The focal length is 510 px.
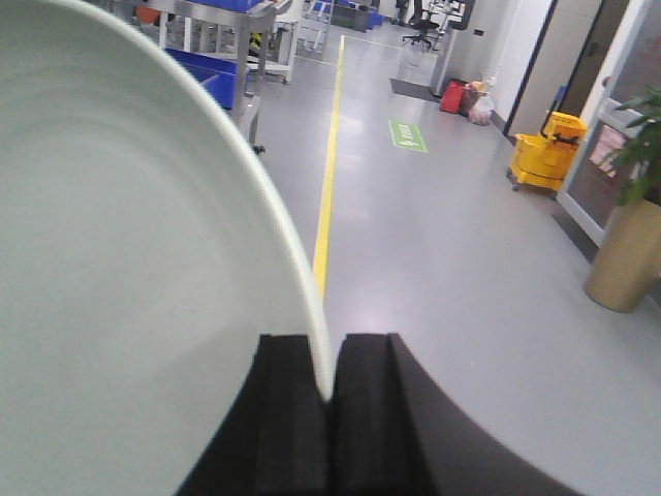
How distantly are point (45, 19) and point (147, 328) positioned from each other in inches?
3.62

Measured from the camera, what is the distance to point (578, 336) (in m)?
2.033

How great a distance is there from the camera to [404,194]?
3.059 m

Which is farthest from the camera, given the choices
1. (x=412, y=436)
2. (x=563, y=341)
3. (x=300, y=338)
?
(x=563, y=341)

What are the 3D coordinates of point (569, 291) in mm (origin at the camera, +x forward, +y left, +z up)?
(2351, -1093, -279)

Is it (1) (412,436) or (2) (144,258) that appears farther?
(2) (144,258)

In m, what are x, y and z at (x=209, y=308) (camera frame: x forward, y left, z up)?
(0.155, 0.037, -0.023)

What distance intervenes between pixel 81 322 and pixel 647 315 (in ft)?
8.513

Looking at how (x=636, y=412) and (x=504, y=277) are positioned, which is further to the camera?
(x=504, y=277)

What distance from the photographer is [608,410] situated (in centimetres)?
171.0

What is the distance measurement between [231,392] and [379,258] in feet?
7.345

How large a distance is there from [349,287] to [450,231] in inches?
33.34

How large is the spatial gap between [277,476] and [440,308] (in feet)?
6.719

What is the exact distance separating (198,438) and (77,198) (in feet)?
0.263

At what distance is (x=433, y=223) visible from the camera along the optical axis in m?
2.772

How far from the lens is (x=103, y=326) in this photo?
162 mm

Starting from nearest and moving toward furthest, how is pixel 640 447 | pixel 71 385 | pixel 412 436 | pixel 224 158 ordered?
1. pixel 412 436
2. pixel 224 158
3. pixel 71 385
4. pixel 640 447

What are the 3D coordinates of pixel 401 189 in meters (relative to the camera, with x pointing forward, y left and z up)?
(3.123, -0.434, 0.253)

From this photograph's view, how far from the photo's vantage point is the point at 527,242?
2780 millimetres

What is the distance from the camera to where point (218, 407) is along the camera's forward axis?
0.486 feet

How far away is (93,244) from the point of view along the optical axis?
158mm

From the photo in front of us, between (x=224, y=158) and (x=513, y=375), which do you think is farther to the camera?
(x=513, y=375)

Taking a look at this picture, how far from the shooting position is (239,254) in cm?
14.2
